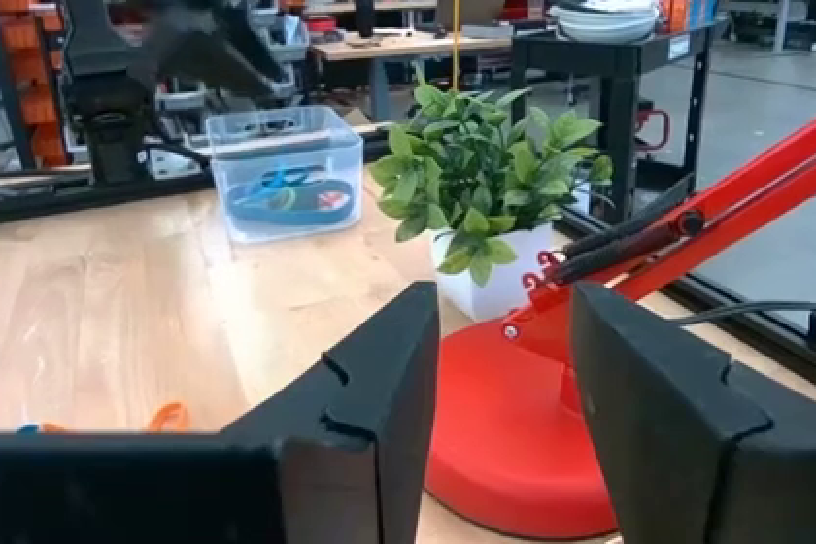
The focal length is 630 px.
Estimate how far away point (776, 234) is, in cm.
243.2
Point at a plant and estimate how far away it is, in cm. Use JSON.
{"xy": [478, 181], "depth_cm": 38.8}
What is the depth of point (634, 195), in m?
2.24
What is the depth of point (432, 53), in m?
2.36
